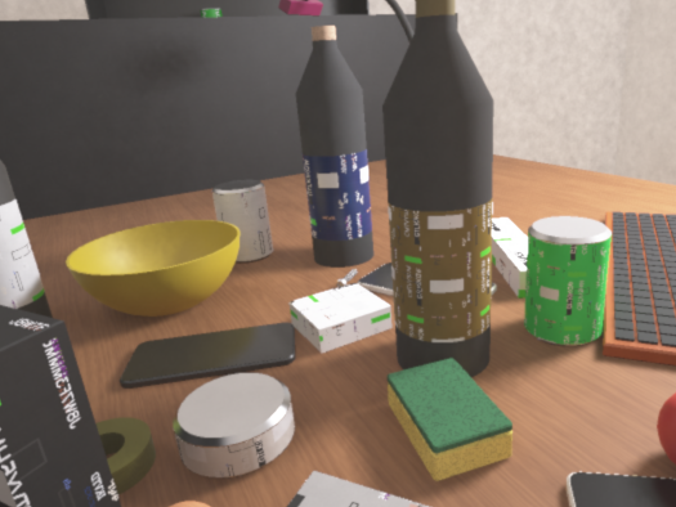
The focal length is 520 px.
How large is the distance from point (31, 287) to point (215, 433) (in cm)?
35.9

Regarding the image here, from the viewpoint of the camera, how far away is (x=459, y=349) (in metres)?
0.433

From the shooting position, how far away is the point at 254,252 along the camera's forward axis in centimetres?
76.5

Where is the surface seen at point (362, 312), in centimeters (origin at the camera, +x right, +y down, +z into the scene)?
(2.6, 6.0, 52.5)

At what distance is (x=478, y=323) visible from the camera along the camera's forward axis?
0.432 metres

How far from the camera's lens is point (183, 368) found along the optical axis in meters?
0.496

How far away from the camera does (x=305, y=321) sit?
53.0 centimetres

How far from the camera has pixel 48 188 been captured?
1.137 metres

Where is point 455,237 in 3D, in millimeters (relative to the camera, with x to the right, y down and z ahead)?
(92, -12, 398)

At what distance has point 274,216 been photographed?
996mm

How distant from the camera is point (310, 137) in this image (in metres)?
0.668

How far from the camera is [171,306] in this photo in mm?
599

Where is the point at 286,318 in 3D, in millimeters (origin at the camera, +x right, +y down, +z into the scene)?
(-57, 74, 591)
